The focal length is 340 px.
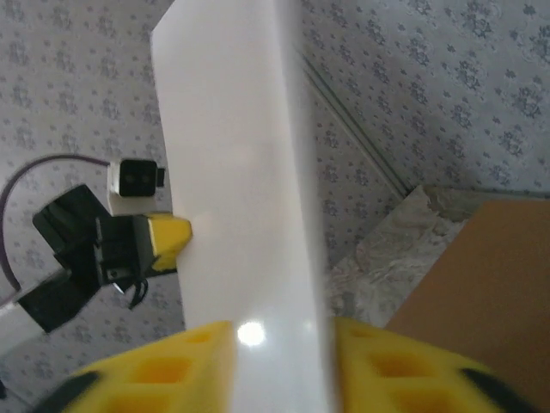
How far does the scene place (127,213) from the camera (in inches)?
13.86

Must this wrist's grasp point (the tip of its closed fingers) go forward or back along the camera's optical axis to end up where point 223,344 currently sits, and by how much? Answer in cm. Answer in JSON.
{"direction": "back", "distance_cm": 1.7}

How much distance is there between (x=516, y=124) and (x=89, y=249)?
0.599 meters

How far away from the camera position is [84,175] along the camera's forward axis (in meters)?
0.682

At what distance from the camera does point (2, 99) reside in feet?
2.190

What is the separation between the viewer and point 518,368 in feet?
1.179

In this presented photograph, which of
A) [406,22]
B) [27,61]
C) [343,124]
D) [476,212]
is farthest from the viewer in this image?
[343,124]

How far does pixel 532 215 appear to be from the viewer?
506 mm

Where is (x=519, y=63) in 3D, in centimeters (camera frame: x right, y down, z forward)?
(30.2, -17.8, 41.2)

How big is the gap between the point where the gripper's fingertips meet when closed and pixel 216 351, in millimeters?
25

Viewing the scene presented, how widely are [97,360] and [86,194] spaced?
0.549 meters

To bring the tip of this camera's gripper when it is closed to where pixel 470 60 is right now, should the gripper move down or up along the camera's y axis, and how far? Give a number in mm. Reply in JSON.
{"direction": "up", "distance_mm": 239}

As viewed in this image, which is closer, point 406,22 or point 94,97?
point 406,22

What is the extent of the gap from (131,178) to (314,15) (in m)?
0.522

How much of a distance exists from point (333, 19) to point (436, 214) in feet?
1.428

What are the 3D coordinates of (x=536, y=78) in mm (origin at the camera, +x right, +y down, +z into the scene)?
(320, -158, 409)

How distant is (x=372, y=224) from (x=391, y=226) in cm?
12.5

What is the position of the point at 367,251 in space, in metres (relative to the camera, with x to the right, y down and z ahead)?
(0.208, 0.102, 0.767)

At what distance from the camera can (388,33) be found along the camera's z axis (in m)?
0.545

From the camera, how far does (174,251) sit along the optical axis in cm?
30.4

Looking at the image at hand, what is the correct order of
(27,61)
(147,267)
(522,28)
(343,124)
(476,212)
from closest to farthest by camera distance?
(147,267) < (522,28) < (476,212) < (27,61) < (343,124)

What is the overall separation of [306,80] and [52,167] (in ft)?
1.938

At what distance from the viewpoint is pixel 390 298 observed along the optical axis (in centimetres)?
58.9

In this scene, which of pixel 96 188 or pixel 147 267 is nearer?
pixel 147 267

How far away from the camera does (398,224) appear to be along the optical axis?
30.03 inches

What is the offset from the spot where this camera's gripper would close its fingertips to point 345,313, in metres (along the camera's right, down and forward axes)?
(0.133, 0.169, 0.550)
